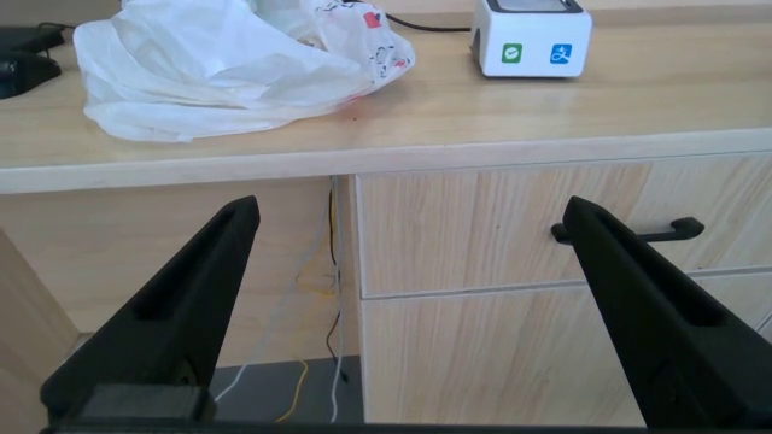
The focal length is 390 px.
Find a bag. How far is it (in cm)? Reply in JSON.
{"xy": [205, 68], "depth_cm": 29.4}
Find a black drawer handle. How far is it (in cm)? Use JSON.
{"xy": [688, 227], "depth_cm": 34.3}
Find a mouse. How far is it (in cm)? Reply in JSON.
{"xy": [28, 70], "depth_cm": 39.2}
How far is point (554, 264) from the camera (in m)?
0.39
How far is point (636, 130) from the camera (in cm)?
30.6
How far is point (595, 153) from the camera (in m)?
0.31
